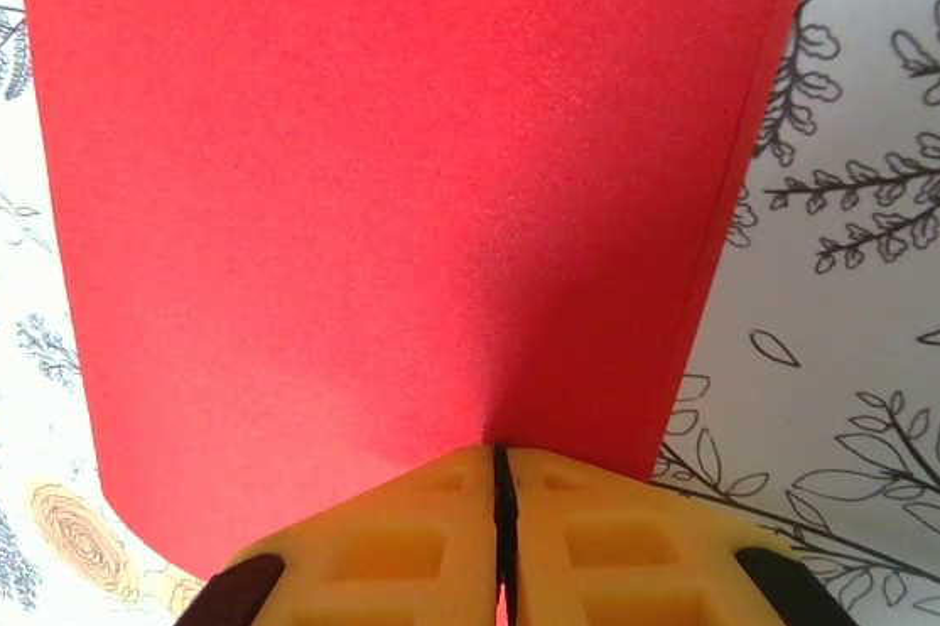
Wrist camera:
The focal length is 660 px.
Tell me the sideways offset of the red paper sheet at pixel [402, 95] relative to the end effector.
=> Left 1.2 cm.
